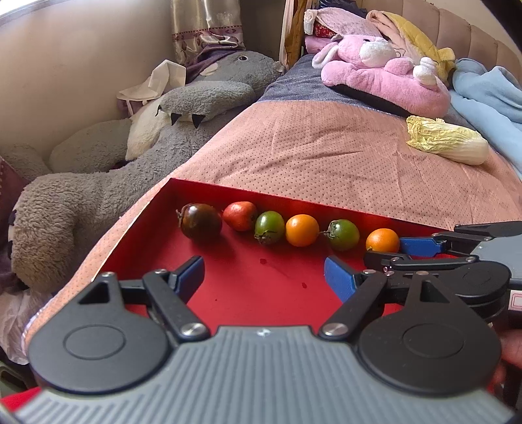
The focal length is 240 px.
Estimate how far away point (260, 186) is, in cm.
29.3
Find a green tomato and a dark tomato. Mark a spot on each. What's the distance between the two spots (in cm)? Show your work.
Green tomato: pixel (268, 226), depth ≈ 21.7 cm
Dark tomato: pixel (200, 221), depth ≈ 20.6 cm
Difference across the image ≈ 6.0 cm
Depth difference = 21.7 − 20.6 = 1.1 cm
Total distance = √(difference across the image² + depth difference²) = √(6.0² + 1.1²) = 6.1 cm
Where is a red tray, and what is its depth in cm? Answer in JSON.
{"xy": [247, 277], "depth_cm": 20.3}
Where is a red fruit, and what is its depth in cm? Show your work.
Location: (240, 215)
Edges: (224, 210), (255, 220)
Apparent size = √((255 − 224)² + (220 − 210)²) = 33 px
Actual size ≈ 3.2 cm
Depth = focal length × actual size / apparent size = 240 × 3.2 / 33 = 23.3 cm
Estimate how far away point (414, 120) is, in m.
0.420
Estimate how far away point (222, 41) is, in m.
1.117
